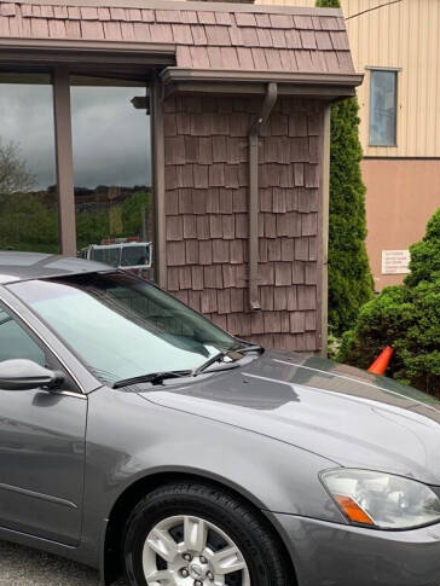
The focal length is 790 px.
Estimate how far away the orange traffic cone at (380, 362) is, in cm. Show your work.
Edge pixels: (391, 347), (374, 374)
Actual size ~ 26.0 cm
Size in pixels = sqrt((391 - 374)**2 + (374 - 347)**2) = 32 px
Depth = focal length * actual size / size in pixels = 790 * 26.0 / 32 = 641.9 cm
